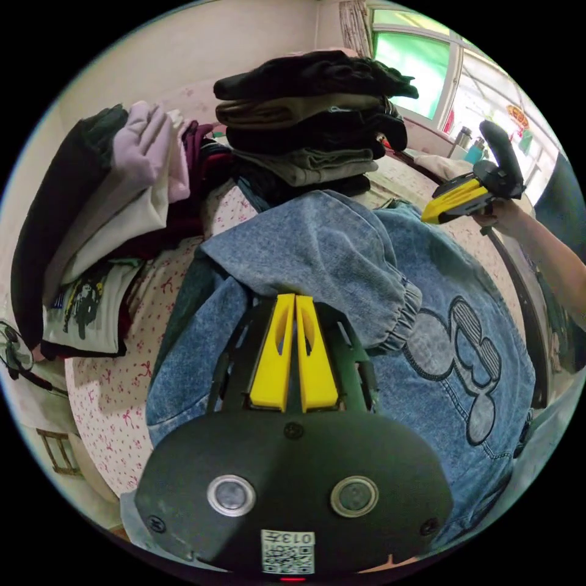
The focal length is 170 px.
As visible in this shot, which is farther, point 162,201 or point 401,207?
point 401,207

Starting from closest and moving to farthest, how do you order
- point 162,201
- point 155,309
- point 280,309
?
point 280,309 → point 162,201 → point 155,309

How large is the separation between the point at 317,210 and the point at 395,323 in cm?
16.1

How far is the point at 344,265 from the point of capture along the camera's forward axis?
0.566ft

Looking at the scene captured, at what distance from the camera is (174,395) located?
13.7 centimetres

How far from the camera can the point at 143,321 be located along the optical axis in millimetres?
199

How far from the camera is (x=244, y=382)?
6.5cm

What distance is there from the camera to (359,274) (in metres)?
0.172

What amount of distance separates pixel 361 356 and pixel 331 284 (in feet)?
0.340

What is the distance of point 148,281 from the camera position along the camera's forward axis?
0.744 ft

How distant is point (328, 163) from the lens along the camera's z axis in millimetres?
239

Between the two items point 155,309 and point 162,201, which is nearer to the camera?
point 162,201

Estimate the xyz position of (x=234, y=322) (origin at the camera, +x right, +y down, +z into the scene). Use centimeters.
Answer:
(-6.2, 2.6, 17.0)

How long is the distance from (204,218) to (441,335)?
441 millimetres

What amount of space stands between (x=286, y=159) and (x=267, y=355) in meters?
0.297

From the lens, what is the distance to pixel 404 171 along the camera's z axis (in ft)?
1.321

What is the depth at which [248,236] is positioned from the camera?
0.671 ft

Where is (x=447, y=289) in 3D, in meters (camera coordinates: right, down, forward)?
(0.246, -0.013, 0.211)

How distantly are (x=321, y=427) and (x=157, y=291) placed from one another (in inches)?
11.44

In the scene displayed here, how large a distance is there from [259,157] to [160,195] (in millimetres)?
222

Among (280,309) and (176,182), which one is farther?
(176,182)

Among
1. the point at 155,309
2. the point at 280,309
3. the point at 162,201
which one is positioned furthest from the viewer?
the point at 155,309

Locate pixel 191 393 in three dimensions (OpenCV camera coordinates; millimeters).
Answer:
(-112, 104, 148)
